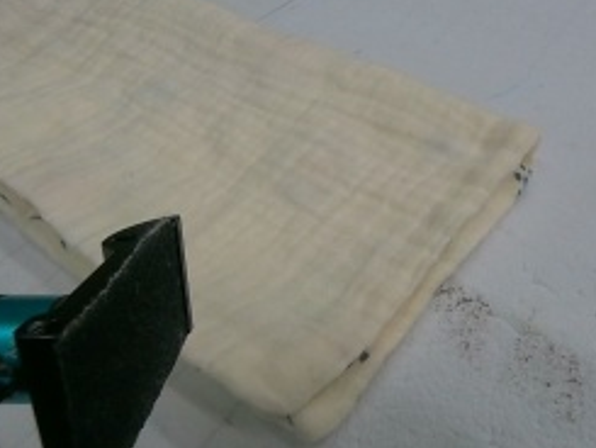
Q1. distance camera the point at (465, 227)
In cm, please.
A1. 17.9 centimetres

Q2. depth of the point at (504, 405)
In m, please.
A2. 0.140 metres

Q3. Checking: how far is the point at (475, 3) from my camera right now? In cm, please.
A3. 28.0 centimetres

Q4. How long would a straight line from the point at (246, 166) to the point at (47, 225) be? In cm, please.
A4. 7.3 centimetres

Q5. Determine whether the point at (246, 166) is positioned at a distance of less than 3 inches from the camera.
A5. No

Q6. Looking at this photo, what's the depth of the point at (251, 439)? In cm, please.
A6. 14.0 centimetres

